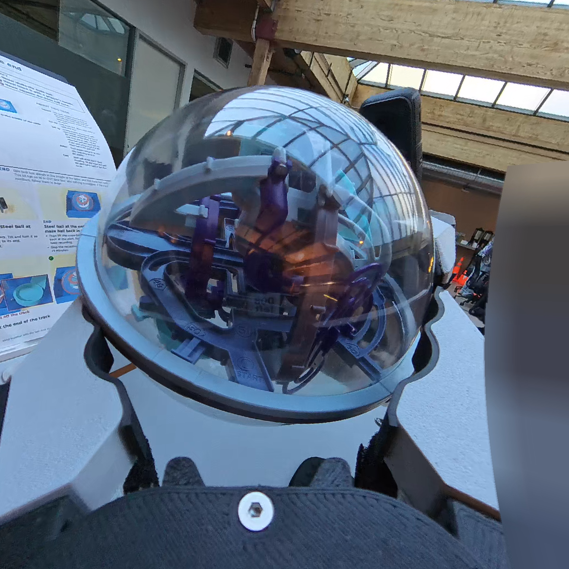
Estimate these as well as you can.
Order the surface at x=352, y=173 and the surface at x=17, y=222 by distance to the camera: which is closest? -> the surface at x=352, y=173
Farther one, the surface at x=3, y=444 or the surface at x=183, y=89? -> the surface at x=183, y=89
Estimate how far from the lens the surface at x=209, y=225 is. [centimetres] A rough figure will do. -> 10 cm
For this image, determine the depth of the surface at x=353, y=310. [centimetres] A rough figure will do. -> 10 cm
Tell me how far into the scene the surface at x=197, y=221 sits, measured from the camera. [centimetres] A rough figure will do. -> 10 cm
What is the true 3D distance from the surface at x=353, y=310 to the surface at x=183, y=89? [centimetres] A rough figure will do. -> 612 cm
How far apart are the surface at x=3, y=444 and the surface at x=352, y=173 in real space, point to point? [centimetres] A rough figure will do. -> 12 cm
